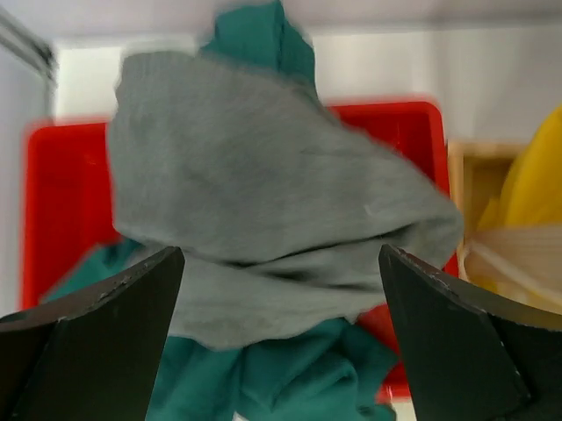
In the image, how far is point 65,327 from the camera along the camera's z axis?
0.070 metres

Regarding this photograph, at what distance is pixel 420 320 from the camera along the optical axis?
10.7 cm

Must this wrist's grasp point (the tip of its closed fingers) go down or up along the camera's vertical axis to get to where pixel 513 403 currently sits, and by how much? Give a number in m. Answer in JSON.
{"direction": "down", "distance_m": 0.021}

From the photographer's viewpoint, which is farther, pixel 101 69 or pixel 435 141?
pixel 101 69

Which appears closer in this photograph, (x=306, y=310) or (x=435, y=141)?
(x=306, y=310)

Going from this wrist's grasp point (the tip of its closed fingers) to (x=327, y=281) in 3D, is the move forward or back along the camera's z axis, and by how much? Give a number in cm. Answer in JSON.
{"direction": "forward", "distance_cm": 12.5}

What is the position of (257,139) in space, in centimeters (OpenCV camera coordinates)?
(-1.9, -5.5, 26.5)

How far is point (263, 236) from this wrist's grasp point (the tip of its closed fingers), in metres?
0.118

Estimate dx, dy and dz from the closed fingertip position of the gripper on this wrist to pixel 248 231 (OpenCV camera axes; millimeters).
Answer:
(-24, -3, 117)

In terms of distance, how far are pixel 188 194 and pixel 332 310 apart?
0.481 ft

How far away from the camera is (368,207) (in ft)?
0.883

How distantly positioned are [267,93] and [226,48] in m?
0.066

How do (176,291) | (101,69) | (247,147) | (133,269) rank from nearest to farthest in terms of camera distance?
(133,269)
(176,291)
(247,147)
(101,69)

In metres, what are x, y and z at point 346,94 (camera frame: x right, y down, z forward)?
(0.076, -0.140, 0.408)

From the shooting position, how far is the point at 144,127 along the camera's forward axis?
0.273 meters

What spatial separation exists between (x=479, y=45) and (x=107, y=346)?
0.488 metres

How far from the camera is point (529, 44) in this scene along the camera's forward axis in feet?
1.335

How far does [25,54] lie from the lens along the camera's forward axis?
1.409 ft

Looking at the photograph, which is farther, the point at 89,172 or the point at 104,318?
the point at 89,172

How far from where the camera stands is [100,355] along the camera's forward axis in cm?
8.4

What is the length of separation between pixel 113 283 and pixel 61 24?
1.494 feet

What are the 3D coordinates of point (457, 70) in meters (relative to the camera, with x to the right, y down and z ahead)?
(0.209, -0.168, 0.406)

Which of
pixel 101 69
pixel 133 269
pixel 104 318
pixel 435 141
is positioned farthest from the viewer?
pixel 101 69

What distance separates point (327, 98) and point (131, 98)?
0.225 m

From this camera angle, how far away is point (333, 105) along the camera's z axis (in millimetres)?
359

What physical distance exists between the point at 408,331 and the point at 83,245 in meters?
0.386

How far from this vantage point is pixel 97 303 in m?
0.085
